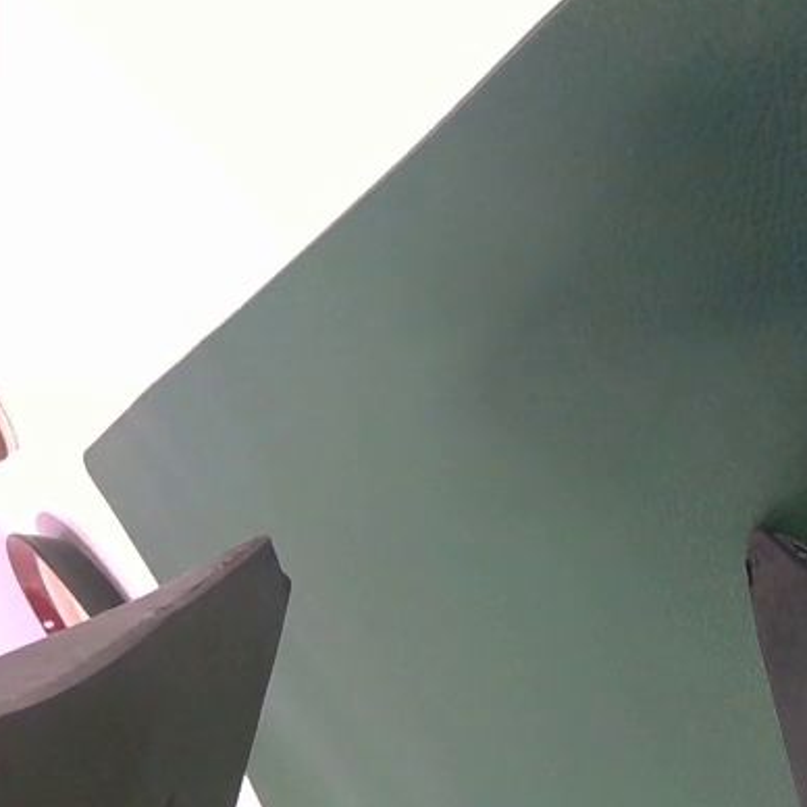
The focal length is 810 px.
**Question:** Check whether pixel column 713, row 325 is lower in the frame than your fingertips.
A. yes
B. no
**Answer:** B

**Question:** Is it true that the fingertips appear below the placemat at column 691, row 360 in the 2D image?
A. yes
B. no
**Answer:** A

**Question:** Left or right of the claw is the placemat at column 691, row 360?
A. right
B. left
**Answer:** A

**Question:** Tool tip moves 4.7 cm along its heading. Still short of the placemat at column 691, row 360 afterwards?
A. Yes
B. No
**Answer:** B

